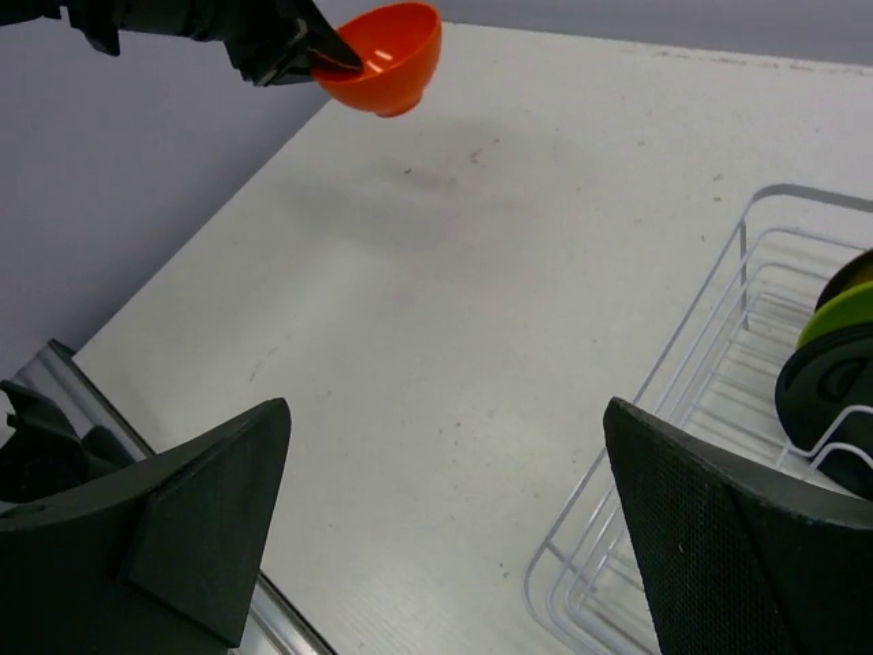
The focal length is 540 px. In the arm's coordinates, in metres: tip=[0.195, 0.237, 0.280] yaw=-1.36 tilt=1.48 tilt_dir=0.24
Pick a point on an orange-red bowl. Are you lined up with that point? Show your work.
Orange-red bowl: at (396, 37)
Going straight down, the gripper lands at: (569, 575)
Offset right in the image ≈ -0.071 m
Offset up in the image ≈ 0.400 m
Image right, in the arm's axes = (cos(yaw), sin(yaw)) = (cos(-1.36), sin(-1.36)) = (0.209, -0.978)
Image up, in the arm's axes = (-sin(yaw), cos(yaw)) = (0.978, 0.209)
Move = offset right × image right + offset up × image up = -0.071 × (0.209, -0.978) + 0.400 × (0.978, 0.209) = (0.376, 0.153) m
Target = tip + move = (0.195, 0.237) + (0.376, 0.153) = (0.571, 0.390) m
Distance to move = √(0.376² + 0.153²) = 0.406 m
Lined up (within 0.02 m)? 0.406 ≥ 0.02, so no
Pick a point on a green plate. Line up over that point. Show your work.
Green plate: at (847, 310)
Going straight down, the gripper lands at: (569, 575)
Offset right in the image ≈ 0.179 m
Offset up in the image ≈ 0.106 m
Image right, in the arm's axes = (cos(yaw), sin(yaw)) = (cos(-1.36), sin(-1.36)) = (0.209, -0.978)
Image up, in the arm's axes = (-sin(yaw), cos(yaw)) = (0.978, 0.209)
Move = offset right × image right + offset up × image up = 0.179 × (0.209, -0.978) + 0.106 × (0.978, 0.209) = (0.141, -0.153) m
Target = tip + move = (0.195, 0.237) + (0.141, -0.153) = (0.336, 0.084) m
Distance to move = √(0.141² + (-0.153)²) = 0.208 m
Lined up before moving (within 0.02 m)? 0.208 ≥ 0.02, so no
